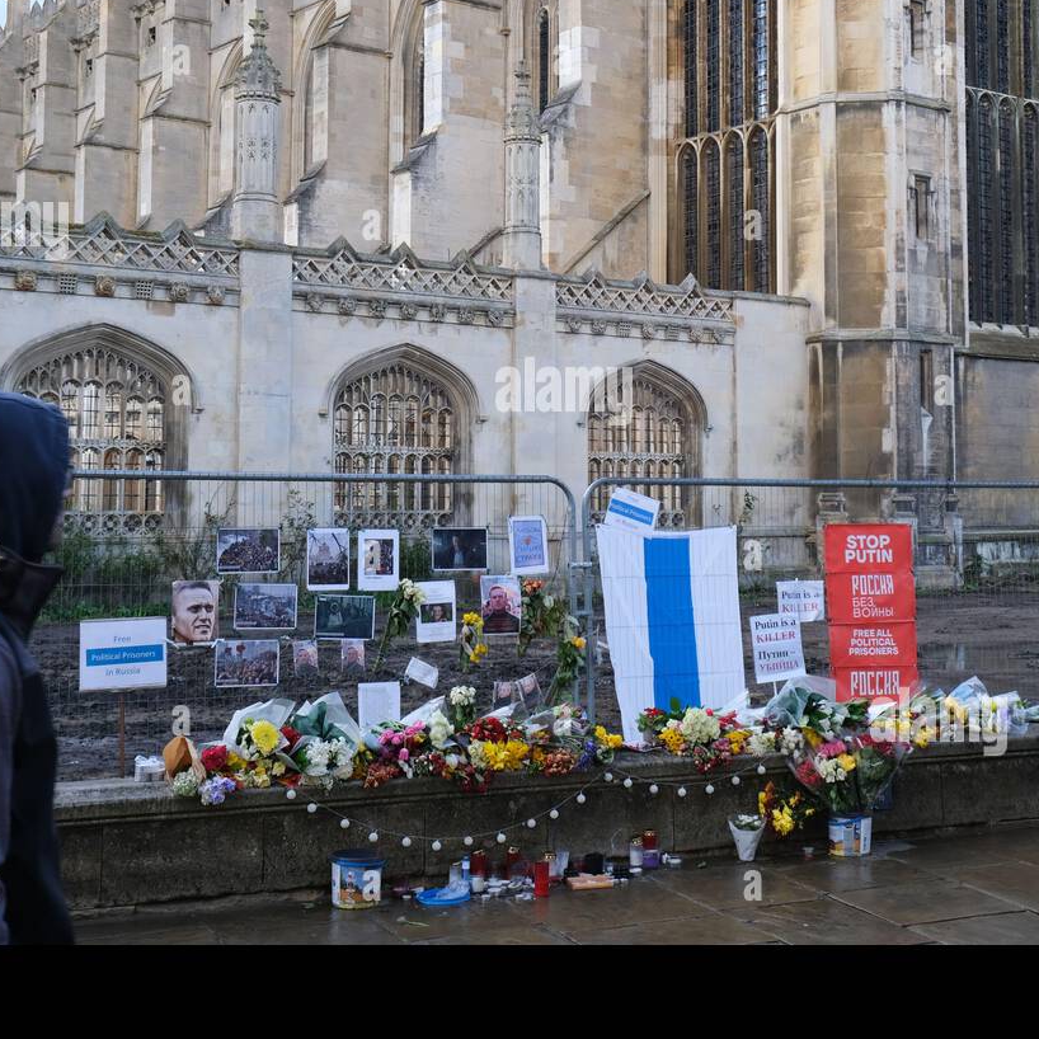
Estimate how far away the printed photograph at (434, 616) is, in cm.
669.9
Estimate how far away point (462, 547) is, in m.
6.98
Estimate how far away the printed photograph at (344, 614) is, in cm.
654.7
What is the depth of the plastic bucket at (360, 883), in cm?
598.8
